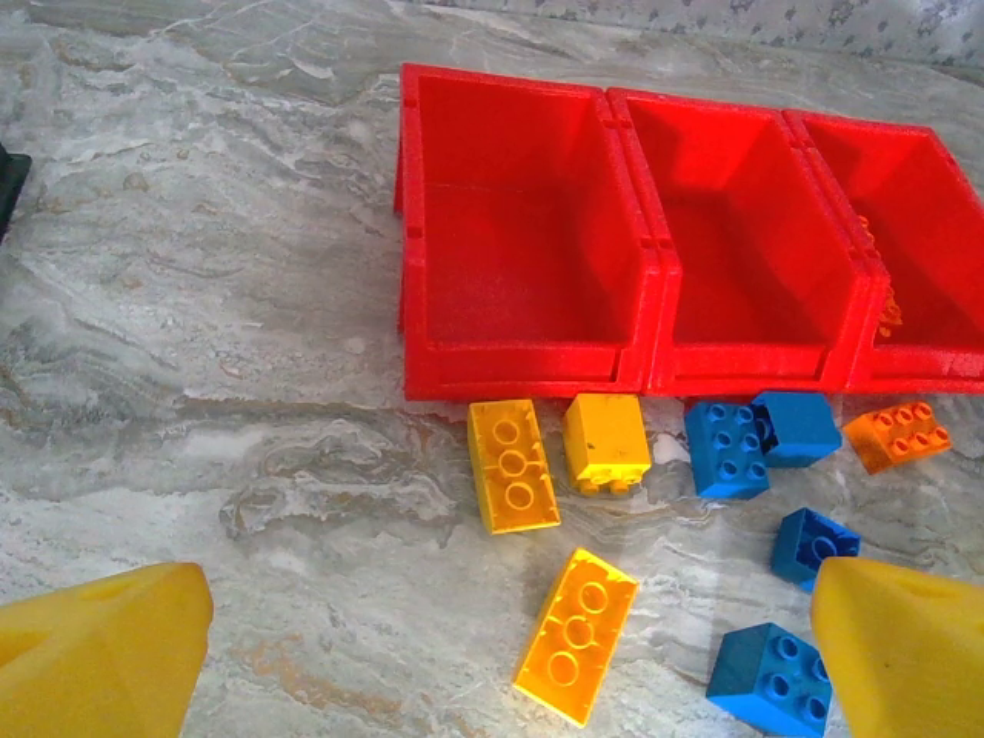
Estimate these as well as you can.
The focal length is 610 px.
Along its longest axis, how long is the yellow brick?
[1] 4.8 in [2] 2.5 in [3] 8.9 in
2
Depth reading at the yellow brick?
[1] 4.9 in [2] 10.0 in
2
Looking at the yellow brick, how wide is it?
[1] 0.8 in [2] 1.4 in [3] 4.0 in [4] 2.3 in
2
